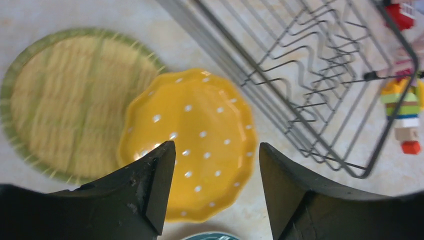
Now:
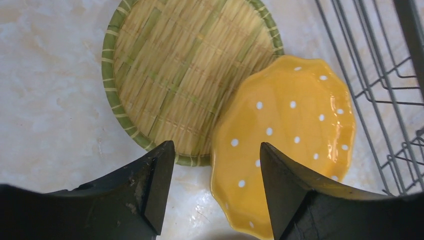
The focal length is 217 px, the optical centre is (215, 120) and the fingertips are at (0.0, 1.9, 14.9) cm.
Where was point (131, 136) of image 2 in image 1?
[50, 176]
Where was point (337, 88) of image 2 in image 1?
[221, 84]
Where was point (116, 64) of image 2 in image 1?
[17, 125]
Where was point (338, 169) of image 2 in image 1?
[249, 146]
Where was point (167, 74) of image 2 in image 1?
[71, 118]
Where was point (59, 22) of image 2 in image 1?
out of view
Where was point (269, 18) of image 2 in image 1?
[146, 48]
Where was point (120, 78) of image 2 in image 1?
[25, 134]
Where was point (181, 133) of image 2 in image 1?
[99, 160]
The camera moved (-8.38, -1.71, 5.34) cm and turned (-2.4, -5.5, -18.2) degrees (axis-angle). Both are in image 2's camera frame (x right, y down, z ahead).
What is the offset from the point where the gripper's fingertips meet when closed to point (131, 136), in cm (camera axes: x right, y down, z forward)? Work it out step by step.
Match in image 1: (50, 176)
Lens distortion: small
With the camera's turn undone = (50, 176) rotated by (2.4, 5.5, 18.2) degrees = (74, 116)
Disparity in x = 74 − 131 = -57 px
Pixels from centre = 74 − 215 = -141 px
Depth = (focal length × move right − pixels from centre × move ahead) / disparity = (217 × (-8.38) − (-141) × 5.34) / (-57) = (-1818.46 − (-752.94)) / (-57) = -1065.52 / (-57) = 18.7 cm
Right of the camera = (x − centre x) × depth / focal length = (131 − 215) × 18.7 / 217 = -7.2 cm
Down from the camera = (y − centre y) × depth / focal length = (136 − 120) × 18.7 / 217 = 1.4 cm
From the fingertips = (right, down, depth) − fingertips = (-7.2, 1.4, 18.7) − (0.0, 1.9, 14.9) = (-7.2, -0.5, 3.8) cm
Between the fingers? no
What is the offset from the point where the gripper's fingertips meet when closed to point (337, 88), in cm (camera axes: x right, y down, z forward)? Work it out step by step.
Match in image 1: (221, 84)
Lens distortion: small
With the camera's turn undone = (221, 84) rotated by (2.4, 5.5, 18.2) degrees = (254, 81)
Disparity in x = 254 − 337 = -83 px
Pixels from centre = 254 − 215 = 39 px
Depth = (focal length × move right − pixels from centre × move ahead) / disparity = (217 × (-8.38) − 39 × 5.34) / (-83) = (-1818.46 − 208.26) / (-83) = -2026.72 / (-83) = 24.4 cm
Right of the camera = (x − centre x) × depth / focal length = (337 − 215) × 24.4 / 217 = 13.7 cm
Down from the camera = (y − centre y) × depth / focal length = (88 − 120) × 24.4 / 217 = -3.6 cm
From the fingertips = (right, down, depth) − fingertips = (13.7, -3.6, 24.4) − (0.0, 1.9, 14.9) = (13.7, -5.5, 9.5) cm
Between the fingers? no
